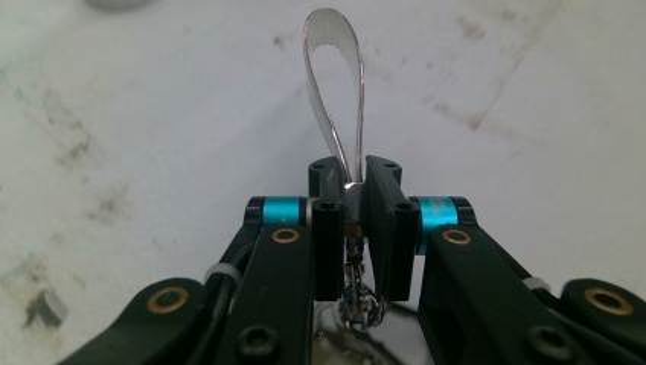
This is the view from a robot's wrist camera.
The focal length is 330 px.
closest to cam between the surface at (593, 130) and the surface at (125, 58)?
The surface at (593, 130)
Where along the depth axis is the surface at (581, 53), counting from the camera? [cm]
19.0 cm
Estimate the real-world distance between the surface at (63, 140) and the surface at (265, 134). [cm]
10.0 cm
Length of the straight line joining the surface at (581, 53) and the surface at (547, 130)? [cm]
6.8 cm
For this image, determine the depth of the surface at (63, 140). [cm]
16.1 cm
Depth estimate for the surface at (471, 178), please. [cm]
14.9 cm
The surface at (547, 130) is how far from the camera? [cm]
16.3 cm
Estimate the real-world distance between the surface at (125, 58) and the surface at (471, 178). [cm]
20.0 cm
